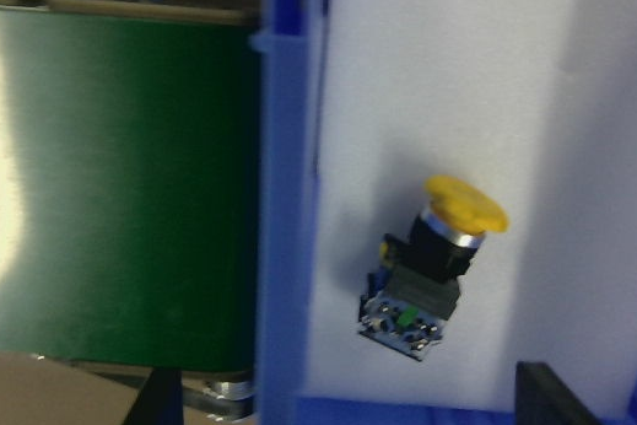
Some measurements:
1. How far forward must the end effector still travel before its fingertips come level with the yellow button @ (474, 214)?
About 3.1 in, forward only.
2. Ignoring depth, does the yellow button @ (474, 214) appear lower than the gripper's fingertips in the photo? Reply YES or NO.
NO.
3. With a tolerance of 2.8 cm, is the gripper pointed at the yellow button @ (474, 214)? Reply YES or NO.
NO.
